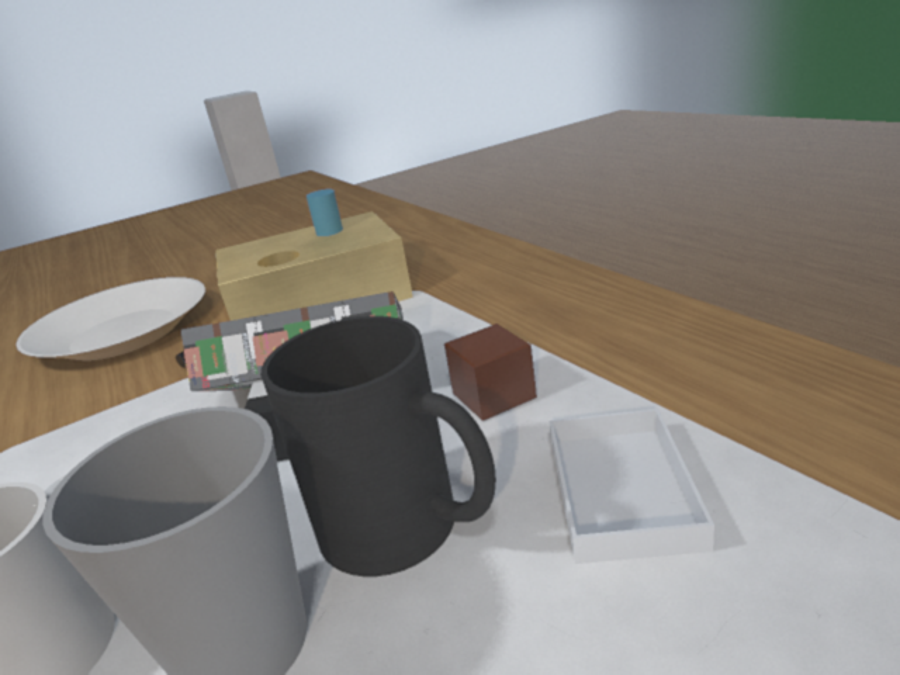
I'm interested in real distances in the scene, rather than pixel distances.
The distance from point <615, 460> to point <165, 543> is 238 millimetres.
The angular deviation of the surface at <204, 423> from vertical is 7 degrees.
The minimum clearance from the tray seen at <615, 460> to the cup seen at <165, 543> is 125 millimetres.
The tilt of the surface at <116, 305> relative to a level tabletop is 30 degrees.
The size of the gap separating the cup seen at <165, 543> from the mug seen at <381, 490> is 11 millimetres.
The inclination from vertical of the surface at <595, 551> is 0 degrees.
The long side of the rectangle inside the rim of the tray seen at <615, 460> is 90 millimetres.
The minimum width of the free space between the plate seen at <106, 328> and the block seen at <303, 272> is 23 millimetres.
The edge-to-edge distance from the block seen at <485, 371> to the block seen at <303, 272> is 183 millimetres.
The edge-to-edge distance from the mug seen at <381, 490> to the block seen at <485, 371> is 60 millimetres.
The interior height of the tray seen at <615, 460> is 15 millimetres.
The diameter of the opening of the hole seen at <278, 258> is 40 millimetres.
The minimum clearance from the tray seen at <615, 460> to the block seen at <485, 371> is 45 millimetres.
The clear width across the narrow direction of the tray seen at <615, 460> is 60 millimetres.
